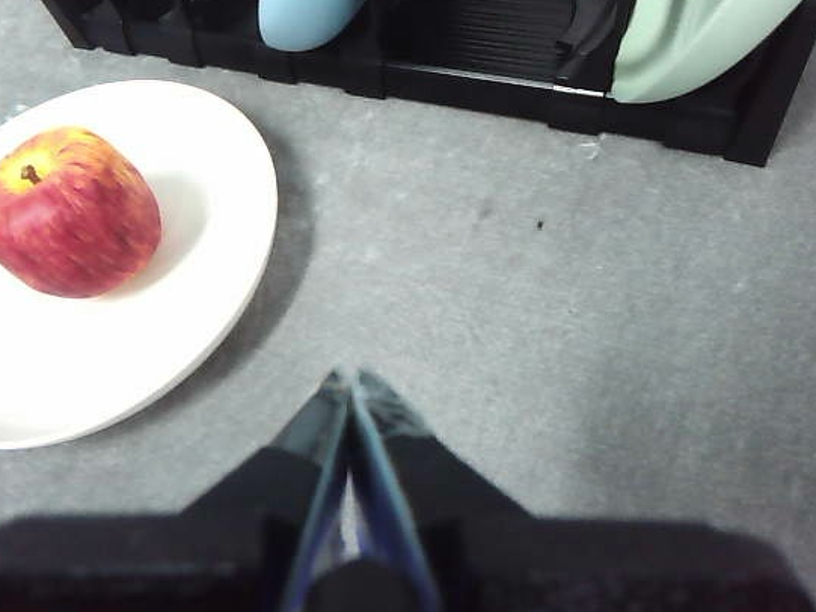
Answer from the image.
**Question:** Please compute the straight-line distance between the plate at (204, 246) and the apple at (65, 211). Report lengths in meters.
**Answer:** 0.069m

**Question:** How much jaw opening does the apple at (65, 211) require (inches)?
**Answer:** 2.7in

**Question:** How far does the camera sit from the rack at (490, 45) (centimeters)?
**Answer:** 35.5cm

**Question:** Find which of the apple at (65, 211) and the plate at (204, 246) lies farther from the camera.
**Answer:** the plate

